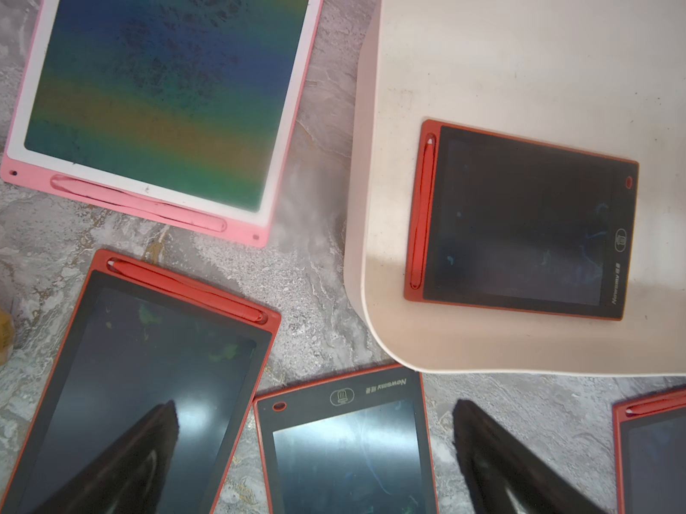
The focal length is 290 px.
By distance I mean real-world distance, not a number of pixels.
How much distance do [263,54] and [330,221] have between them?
133mm

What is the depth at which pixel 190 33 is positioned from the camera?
8.05 inches

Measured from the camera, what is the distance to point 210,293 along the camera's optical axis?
214 mm

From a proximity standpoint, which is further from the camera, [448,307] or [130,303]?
[448,307]

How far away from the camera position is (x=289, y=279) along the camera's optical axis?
0.233 meters

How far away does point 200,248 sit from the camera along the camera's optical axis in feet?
0.706

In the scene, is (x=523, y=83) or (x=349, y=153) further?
(x=523, y=83)

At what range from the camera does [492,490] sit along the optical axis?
0.275ft

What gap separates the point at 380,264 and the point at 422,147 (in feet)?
0.326

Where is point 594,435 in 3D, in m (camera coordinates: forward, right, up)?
(0.312, 0.244, -0.164)

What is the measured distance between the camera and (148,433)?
77 millimetres

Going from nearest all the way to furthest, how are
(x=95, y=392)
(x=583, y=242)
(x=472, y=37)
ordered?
(x=95, y=392)
(x=472, y=37)
(x=583, y=242)

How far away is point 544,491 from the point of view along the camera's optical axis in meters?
0.066

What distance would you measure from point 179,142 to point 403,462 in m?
0.308

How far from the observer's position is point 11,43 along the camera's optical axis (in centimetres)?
17.8

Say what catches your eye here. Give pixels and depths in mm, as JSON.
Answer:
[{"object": "pink tablet", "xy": [155, 102], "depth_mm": 200}]

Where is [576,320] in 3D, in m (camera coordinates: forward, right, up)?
(0.297, 0.218, -0.056)

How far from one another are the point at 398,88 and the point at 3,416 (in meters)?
0.381
